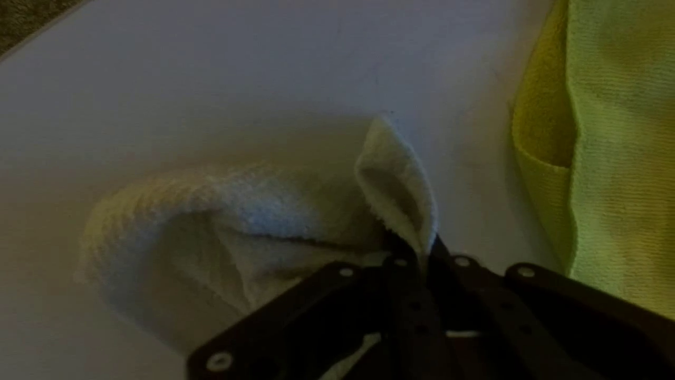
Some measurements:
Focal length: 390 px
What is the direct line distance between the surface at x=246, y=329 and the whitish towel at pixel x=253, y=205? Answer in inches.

2.7

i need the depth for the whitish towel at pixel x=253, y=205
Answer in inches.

6.1

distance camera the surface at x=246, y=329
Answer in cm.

9.4

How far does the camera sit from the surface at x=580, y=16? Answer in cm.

17.2

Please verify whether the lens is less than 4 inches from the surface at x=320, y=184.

no

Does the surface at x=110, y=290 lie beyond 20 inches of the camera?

no

